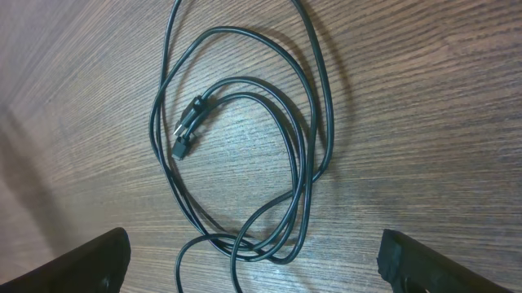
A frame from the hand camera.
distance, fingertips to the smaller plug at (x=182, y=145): 11.6 cm
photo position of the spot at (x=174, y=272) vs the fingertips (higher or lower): lower
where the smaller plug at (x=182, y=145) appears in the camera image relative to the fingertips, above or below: above
